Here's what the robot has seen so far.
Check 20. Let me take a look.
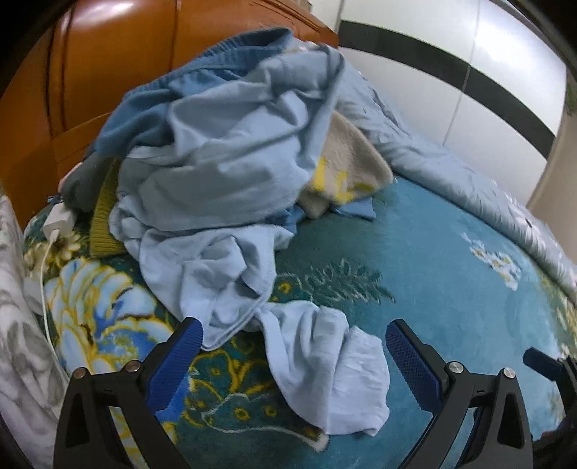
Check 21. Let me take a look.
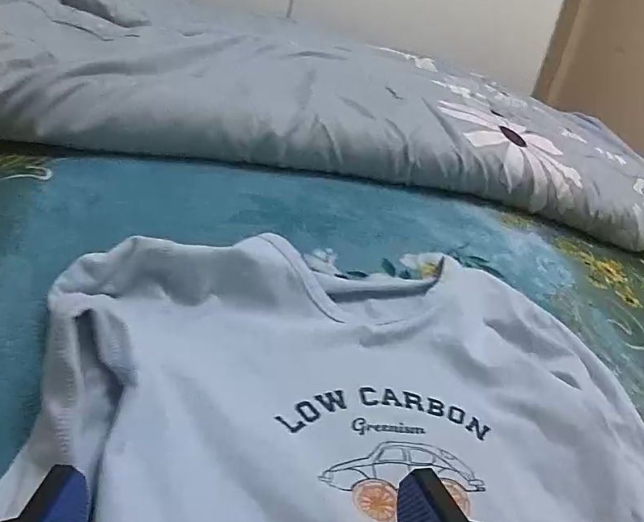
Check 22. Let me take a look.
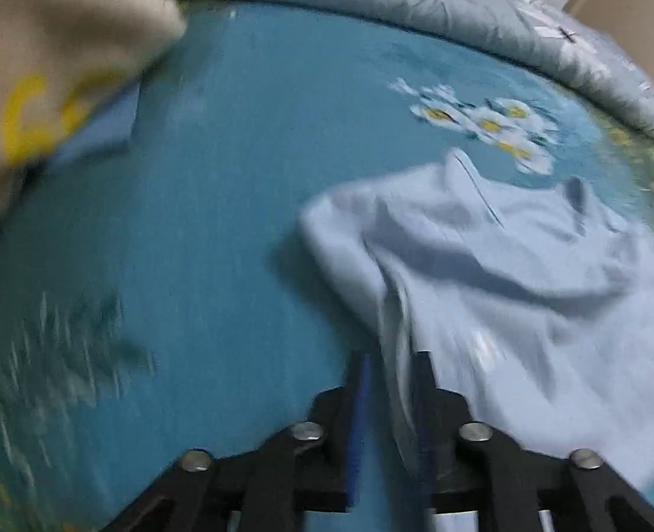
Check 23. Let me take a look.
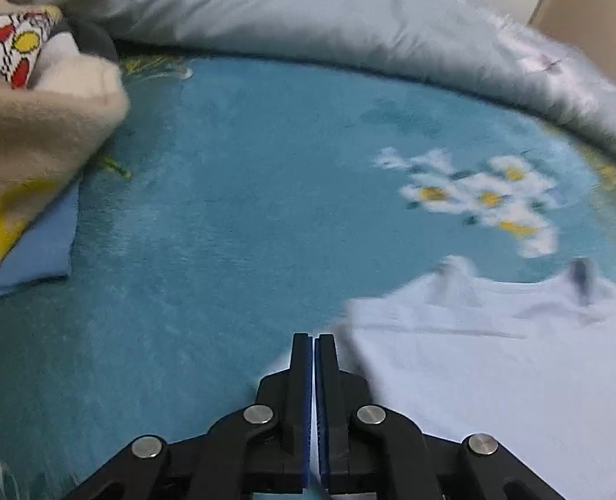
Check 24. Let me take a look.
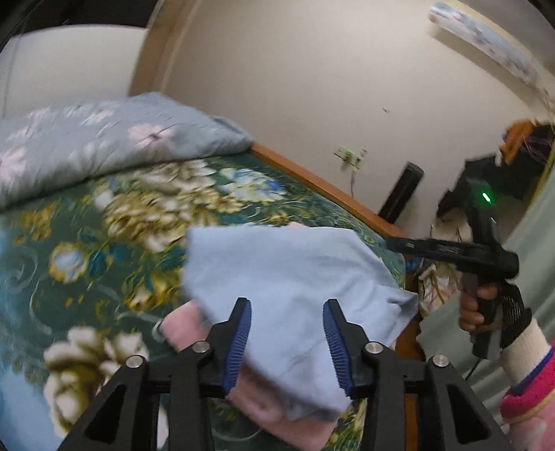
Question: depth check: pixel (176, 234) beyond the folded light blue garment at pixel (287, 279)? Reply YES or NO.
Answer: YES

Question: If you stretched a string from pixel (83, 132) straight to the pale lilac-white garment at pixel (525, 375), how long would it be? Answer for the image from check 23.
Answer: Just about 309mm.

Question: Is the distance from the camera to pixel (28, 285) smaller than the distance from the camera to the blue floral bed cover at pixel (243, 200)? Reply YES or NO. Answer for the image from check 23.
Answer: YES

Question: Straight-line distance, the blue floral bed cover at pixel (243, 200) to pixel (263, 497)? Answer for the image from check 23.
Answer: roughly 178mm

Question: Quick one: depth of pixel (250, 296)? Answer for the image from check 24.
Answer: Its depth is about 179mm.

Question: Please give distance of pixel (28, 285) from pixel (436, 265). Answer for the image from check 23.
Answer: Approximately 265mm.

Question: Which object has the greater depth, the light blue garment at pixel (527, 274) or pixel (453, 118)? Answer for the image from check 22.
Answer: Pixel (453, 118) lies farther out.

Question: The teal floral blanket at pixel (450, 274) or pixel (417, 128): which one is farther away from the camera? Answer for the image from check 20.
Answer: Pixel (417, 128) is more distant.

